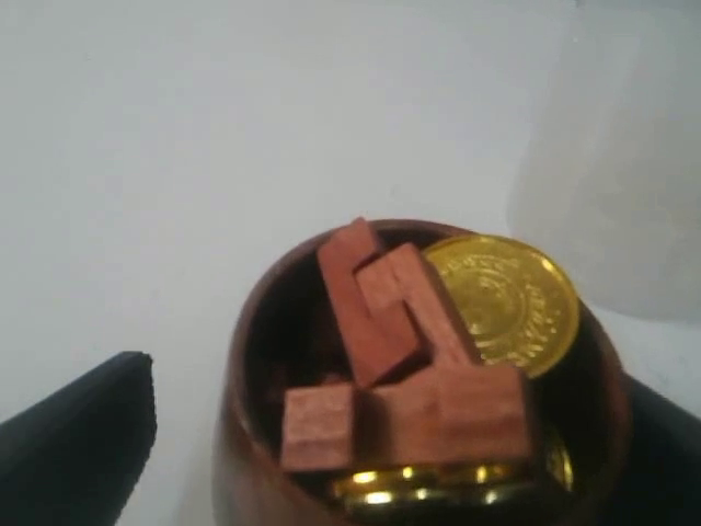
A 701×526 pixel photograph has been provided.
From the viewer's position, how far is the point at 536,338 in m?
0.094

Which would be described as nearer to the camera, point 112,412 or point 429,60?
point 112,412

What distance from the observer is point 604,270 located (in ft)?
0.681

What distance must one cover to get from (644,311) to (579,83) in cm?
9.1

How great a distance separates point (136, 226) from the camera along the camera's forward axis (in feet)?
0.738

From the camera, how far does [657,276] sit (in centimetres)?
19.9

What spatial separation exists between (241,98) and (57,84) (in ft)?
0.332

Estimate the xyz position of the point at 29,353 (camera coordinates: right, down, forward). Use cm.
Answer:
(-10.3, 3.7, 17.6)

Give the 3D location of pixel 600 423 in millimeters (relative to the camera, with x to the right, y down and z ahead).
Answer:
(43, 31, 93)

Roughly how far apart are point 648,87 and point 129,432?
0.555 ft

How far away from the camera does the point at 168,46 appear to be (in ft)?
1.171

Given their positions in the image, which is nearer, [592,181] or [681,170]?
[681,170]

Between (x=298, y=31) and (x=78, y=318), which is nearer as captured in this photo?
(x=78, y=318)

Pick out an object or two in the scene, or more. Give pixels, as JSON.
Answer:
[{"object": "brown cup", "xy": [232, 439]}]

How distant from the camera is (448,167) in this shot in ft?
0.916

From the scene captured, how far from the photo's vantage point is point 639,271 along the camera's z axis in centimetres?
20.0

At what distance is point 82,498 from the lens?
9.1 cm

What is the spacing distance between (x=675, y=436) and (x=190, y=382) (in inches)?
5.34
